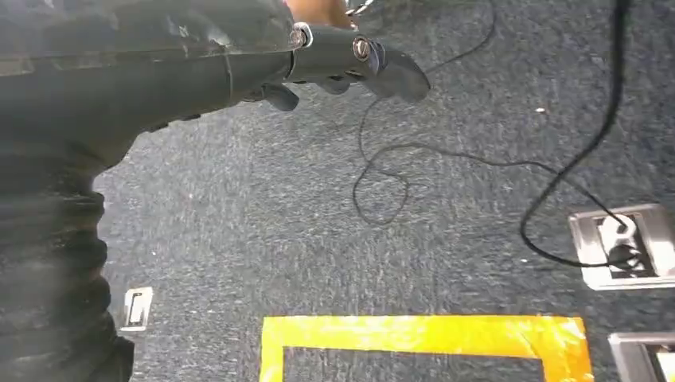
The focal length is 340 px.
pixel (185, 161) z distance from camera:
1083 millimeters
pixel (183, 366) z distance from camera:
841 millimeters
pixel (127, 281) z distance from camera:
1056 millimeters
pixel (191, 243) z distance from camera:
955 millimeters
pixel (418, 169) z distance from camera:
676 millimeters
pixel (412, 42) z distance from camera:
778 millimeters
